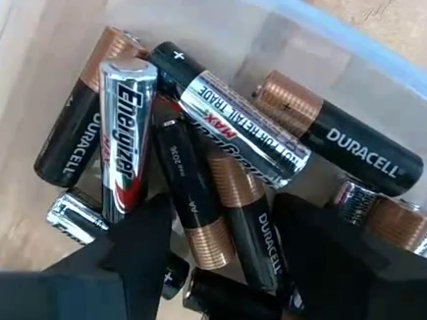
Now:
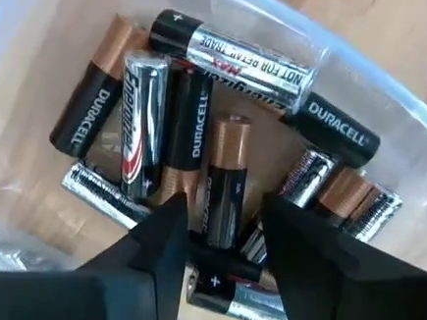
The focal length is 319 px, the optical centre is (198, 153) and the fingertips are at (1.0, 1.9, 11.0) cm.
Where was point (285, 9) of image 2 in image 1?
[296, 4]
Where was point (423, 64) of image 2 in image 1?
out of view
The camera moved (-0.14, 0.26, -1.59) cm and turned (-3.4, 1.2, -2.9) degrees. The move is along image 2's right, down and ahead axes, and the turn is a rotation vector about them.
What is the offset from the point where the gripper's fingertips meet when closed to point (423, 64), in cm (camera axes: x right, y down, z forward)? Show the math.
Match in image 1: out of view, so can't triangulate
Depth by eye ≈ 11.1 cm
Right of the camera ≈ 8.0 cm
Down from the camera ≈ -3.2 cm
From the fingertips = (right, down, depth) - fingertips = (8.0, -3.2, 11.1) - (1.0, 1.9, 11.0) = (7.0, -5.1, 0.1) cm
Would closing now pinch that exact spot? no
